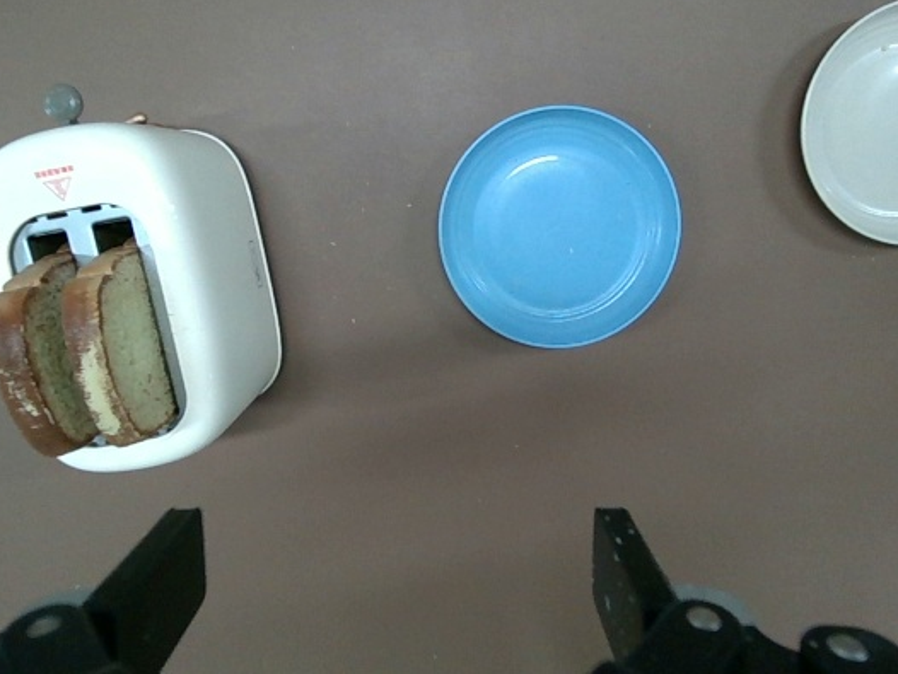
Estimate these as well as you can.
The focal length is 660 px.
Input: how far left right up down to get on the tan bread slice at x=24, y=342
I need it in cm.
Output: 20.8 cm left, 1.0 cm up
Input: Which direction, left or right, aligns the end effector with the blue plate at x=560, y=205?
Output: right
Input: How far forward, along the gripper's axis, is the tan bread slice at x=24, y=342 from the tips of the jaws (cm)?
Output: 18.0 cm
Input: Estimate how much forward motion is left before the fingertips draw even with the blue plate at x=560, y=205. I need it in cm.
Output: 40.2 cm
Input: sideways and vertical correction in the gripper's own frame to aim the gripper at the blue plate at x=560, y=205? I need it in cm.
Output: 10.9 cm right, 8.3 cm up
